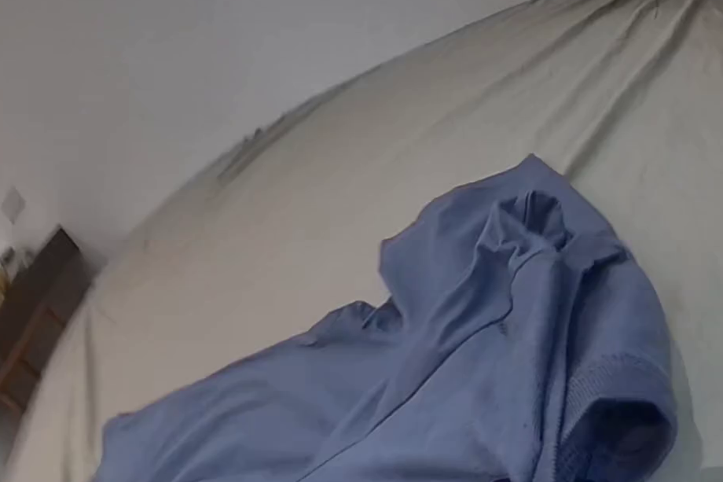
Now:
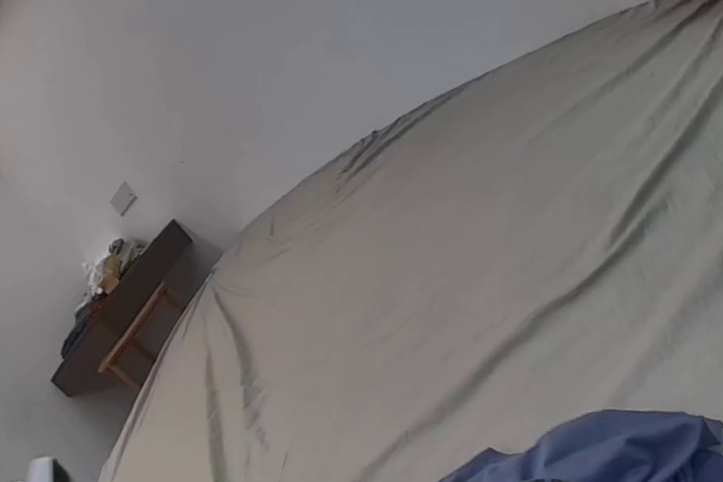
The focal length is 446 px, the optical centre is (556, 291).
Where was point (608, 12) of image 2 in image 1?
[519, 0]
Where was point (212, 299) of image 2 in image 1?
[87, 323]
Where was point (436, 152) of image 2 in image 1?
[302, 162]
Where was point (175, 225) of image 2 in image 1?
[61, 231]
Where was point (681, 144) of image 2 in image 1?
[569, 174]
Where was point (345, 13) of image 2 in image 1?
out of view
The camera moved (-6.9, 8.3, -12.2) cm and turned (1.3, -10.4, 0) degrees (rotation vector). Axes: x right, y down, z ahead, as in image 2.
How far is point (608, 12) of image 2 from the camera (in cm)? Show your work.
Same point in image 1: (519, 0)
Lens distortion: too large to triangulate
Depth by eye ≈ 124.0 cm
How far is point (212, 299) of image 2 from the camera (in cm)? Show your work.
Same point in image 1: (87, 323)
Lens distortion: too large to triangulate
Depth by eye ≈ 106.4 cm
